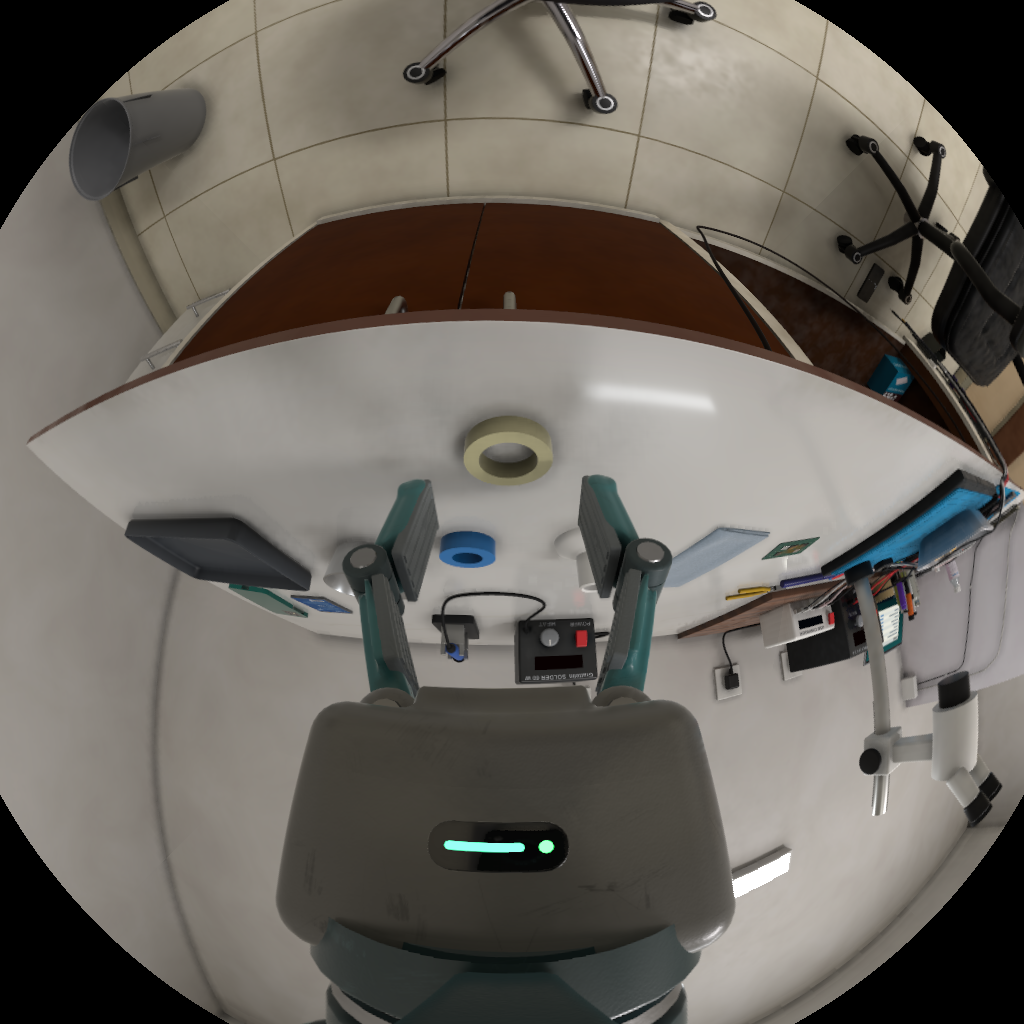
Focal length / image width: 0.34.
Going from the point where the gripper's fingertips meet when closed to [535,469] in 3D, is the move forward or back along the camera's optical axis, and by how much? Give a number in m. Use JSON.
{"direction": "forward", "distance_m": 0.022}

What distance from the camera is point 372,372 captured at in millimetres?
116

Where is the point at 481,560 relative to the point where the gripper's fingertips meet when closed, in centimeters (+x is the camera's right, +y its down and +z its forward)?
(-2.0, 3.3, 11.4)

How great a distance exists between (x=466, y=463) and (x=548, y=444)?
0.037 metres

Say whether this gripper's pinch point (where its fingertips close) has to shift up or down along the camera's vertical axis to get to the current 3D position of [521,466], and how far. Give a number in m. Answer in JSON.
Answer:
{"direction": "up", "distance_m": 0.024}

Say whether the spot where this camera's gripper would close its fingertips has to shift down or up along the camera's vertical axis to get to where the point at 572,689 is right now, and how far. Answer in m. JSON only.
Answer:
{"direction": "down", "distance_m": 0.030}

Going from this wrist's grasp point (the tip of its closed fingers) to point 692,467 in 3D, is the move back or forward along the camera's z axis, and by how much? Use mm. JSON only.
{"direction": "forward", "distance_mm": 35}

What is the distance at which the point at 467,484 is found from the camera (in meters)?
0.185

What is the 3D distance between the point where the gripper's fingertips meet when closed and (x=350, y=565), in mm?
62

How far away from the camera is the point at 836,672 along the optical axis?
2.297 ft

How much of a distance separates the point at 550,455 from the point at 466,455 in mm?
36

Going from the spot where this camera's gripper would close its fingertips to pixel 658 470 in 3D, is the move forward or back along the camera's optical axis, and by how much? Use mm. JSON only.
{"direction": "forward", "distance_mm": 38}

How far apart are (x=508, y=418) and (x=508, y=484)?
39mm

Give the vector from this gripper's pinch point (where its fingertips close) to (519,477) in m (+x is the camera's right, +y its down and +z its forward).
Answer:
(0.005, -0.018, 0.027)

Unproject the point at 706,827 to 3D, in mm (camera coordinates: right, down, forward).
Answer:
(28, 46, 31)

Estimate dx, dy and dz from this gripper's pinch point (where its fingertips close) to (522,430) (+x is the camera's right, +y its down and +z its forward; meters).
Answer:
(0.006, -0.035, 0.001)

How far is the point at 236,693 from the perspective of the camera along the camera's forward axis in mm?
645

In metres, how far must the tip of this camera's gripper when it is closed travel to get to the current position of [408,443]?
0.059

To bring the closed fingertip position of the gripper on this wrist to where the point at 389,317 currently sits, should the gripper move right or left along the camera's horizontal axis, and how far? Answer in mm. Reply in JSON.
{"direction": "left", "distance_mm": 40}

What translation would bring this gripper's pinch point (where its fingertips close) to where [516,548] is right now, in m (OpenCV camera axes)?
(0.005, 0.025, 0.125)
